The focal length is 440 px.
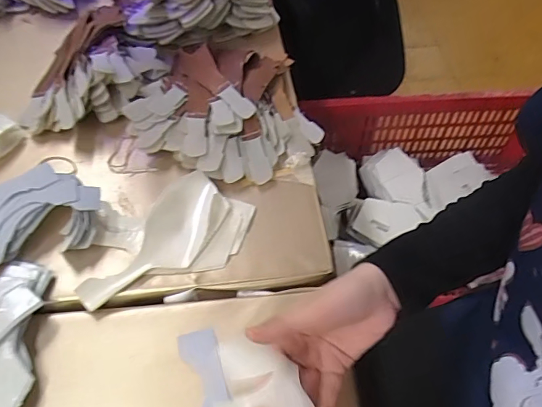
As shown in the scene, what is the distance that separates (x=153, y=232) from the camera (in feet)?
1.480

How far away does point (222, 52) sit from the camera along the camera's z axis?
646 mm

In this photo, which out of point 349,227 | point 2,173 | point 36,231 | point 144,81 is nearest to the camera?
point 36,231

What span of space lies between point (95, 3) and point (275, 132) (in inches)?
17.19

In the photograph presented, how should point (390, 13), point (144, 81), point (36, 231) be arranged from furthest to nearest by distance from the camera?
point (390, 13)
point (144, 81)
point (36, 231)

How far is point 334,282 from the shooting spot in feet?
1.171

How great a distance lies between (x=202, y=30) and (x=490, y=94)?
538mm

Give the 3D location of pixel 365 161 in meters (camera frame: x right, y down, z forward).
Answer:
(0.200, -0.087, 0.965)

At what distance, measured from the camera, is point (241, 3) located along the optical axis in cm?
64.2

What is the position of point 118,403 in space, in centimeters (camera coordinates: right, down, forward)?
(-13.6, 17.9, 38.0)

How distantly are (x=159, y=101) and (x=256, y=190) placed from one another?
0.546 feet

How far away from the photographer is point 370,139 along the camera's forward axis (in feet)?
3.037

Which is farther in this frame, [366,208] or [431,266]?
[366,208]

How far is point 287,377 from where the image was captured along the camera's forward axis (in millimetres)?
304

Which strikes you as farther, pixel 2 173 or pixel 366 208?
pixel 366 208

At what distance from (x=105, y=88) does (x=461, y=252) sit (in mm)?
440

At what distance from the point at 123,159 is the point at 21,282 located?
7.35 inches

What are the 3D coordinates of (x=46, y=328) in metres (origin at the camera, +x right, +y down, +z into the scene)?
(-0.220, 0.123, 0.420)

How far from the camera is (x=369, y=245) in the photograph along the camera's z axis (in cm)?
76.4

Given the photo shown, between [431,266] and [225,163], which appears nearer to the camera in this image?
[431,266]

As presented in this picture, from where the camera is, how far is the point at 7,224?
43.9 cm

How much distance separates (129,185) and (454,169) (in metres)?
0.640

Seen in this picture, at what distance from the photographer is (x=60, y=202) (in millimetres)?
445
